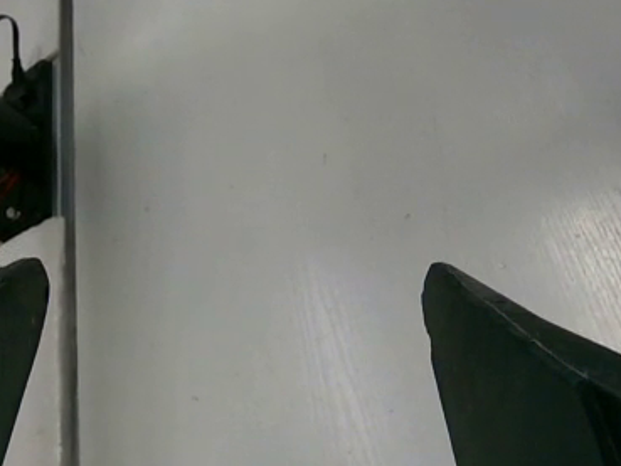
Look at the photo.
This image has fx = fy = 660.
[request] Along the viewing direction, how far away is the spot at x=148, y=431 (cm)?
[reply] 43.9 cm
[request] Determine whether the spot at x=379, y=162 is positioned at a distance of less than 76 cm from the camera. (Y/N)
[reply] Y
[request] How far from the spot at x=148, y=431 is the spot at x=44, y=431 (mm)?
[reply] 102 mm
